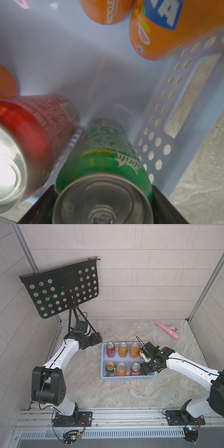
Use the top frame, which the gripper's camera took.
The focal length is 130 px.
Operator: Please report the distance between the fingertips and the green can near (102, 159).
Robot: 3.7 cm
